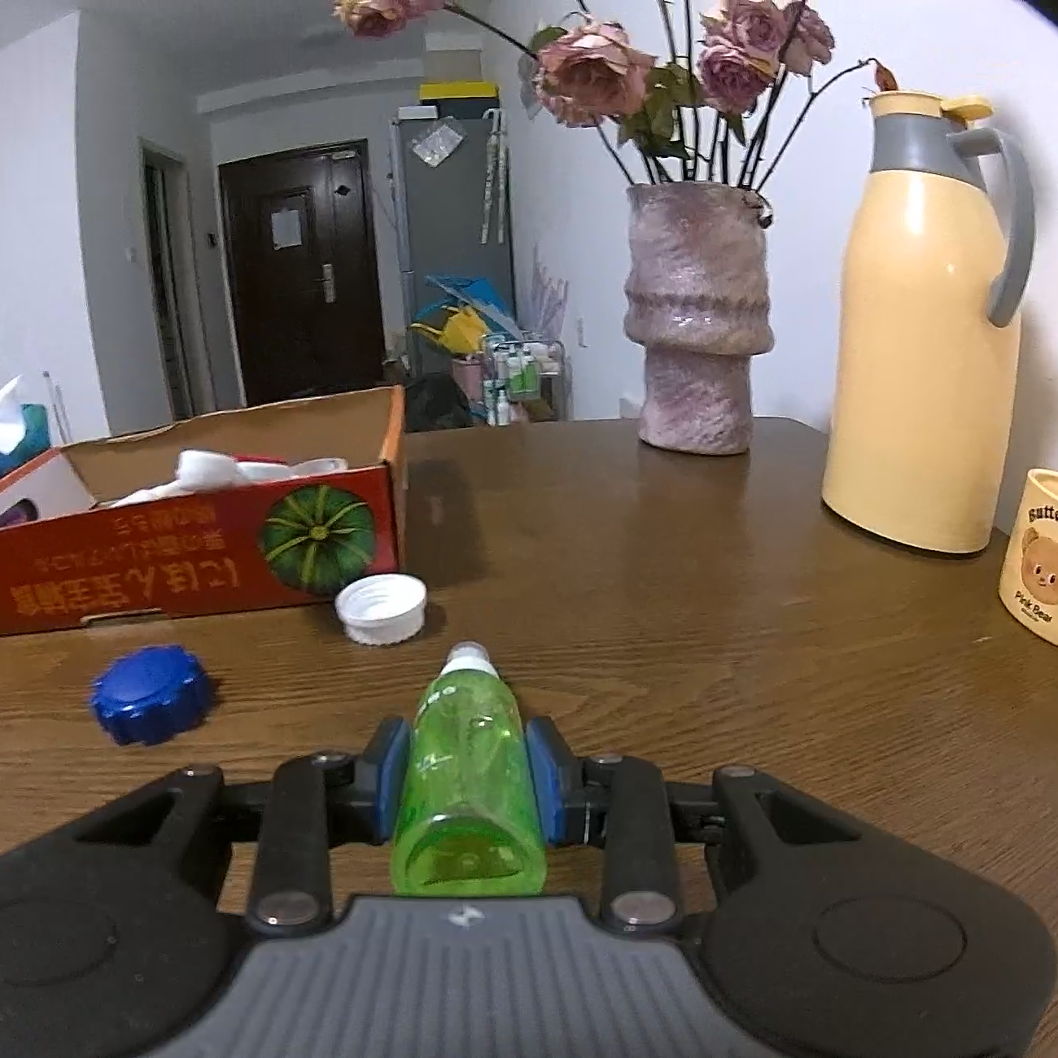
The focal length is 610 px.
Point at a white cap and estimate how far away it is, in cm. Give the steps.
Position in the image: (381, 609)
Endpoints: (338, 617), (426, 602)
Apparent size = √((426 - 338)² + (617 - 602)²) = 89 px
Physical size ≈ 4.1 cm
Depth = focal length · physical size / apparent size = 610 · 4.1 / 89 = 28.1 cm
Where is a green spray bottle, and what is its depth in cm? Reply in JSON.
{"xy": [466, 774], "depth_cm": 11.3}
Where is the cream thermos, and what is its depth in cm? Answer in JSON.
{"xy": [925, 326], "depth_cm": 26.0}
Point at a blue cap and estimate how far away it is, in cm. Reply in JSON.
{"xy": [150, 694], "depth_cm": 22.1}
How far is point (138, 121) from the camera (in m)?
2.278
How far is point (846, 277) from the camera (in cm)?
31.0
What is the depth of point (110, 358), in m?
2.397
